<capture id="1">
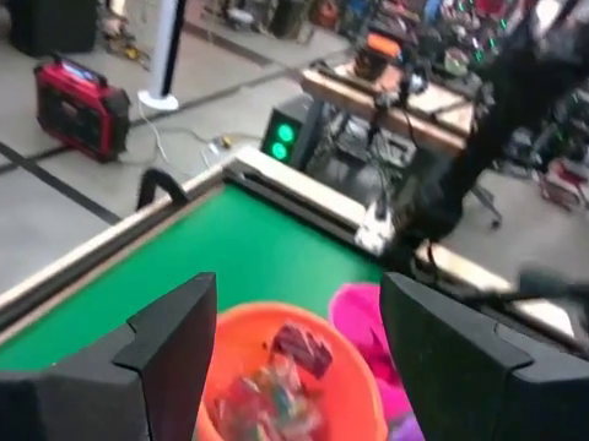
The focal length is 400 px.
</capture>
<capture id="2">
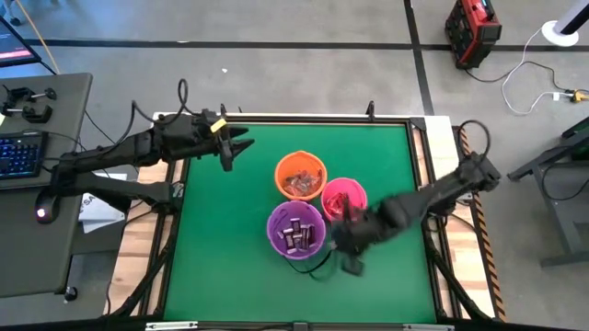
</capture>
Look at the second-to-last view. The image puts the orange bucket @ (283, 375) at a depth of 385 millimeters.
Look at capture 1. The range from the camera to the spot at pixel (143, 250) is 574 millimeters.
